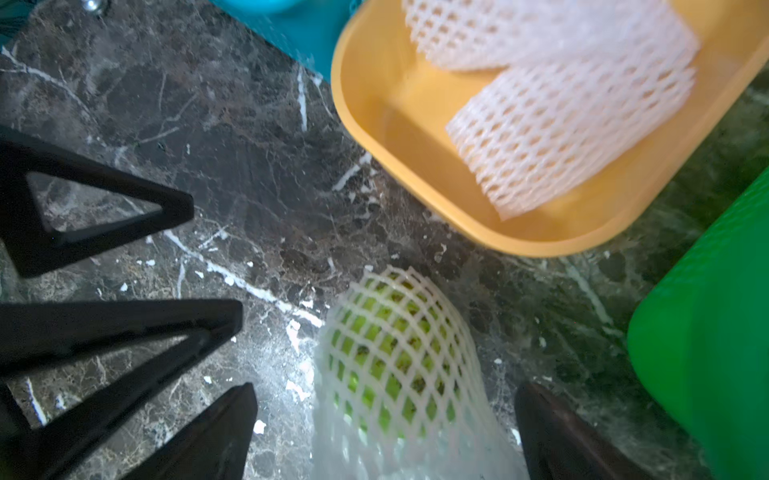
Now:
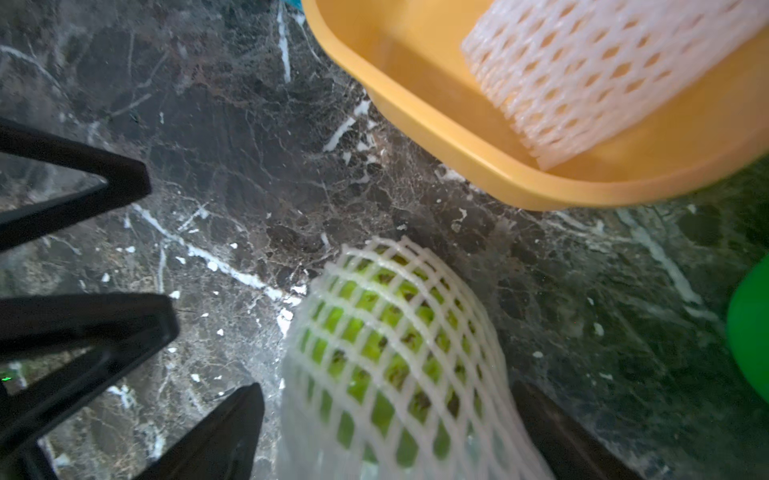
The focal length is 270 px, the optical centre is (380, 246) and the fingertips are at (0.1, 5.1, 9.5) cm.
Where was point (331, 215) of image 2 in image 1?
[337, 243]
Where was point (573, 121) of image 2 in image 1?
[521, 192]
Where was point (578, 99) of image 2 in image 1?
[523, 178]
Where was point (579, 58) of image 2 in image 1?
[523, 152]
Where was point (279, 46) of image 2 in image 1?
[298, 100]
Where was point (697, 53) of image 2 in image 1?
[596, 157]
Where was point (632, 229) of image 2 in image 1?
[567, 267]
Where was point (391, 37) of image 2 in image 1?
[391, 107]
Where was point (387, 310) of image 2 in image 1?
[397, 320]
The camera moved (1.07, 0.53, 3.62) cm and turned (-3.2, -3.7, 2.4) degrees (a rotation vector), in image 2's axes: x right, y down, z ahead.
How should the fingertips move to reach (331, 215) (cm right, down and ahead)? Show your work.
Match in image 1: (337, 243)
Lens distortion: small
Without the rotation = (337, 243) rotated by (3.2, 3.7, -2.4) degrees = (354, 229)
Parallax in x = 354 - 331 = 23 px
Pixels from centre = 354 - 380 = -26 px
Depth = (focal length × move right - pixels from centre × move ahead) / parallax = (270 × 1.07 - (-26) × 3.62) / 23 = (288.9 - (-94.12)) / 23 = 383.02 / 23 = 16.7 cm
Right of the camera = (x - centre x) × depth / focal length = (331 - 380) × 16.7 / 270 = -3.0 cm
Down from the camera = (y - centre y) × depth / focal length = (215 - 246) × 16.7 / 270 = -1.9 cm
Offset = (right, down, depth) - fingertips = (-3.0, -1.9, 16.7) - (0.1, 5.1, 9.5) = (-3.1, -7.0, 7.2) cm
Is that point where the fingertips would close? no
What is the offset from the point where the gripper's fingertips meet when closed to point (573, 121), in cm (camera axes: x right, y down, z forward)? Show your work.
Match in image 1: (521, 192)
Lens distortion: small
Without the rotation = (521, 192) rotated by (3.2, 3.7, -2.4) degrees = (543, 167)
Parallax in y = 167 - 121 = 46 px
Pixels from centre = 167 - 246 = -79 px
Depth = (focal length × move down - pixels from centre × move ahead) / parallax = (270 × 0.53 - (-79) × 3.62) / 46 = (143.1 - (-285.98)) / 46 = 429.08 / 46 = 9.3 cm
Right of the camera ≈ 6.7 cm
Down from the camera ≈ -4.0 cm
Offset = (right, down, depth) - fingertips = (6.7, -4.0, 9.3) - (0.1, 5.1, 9.5) = (6.6, -9.1, -0.2) cm
Is that point where the fingertips would close? no
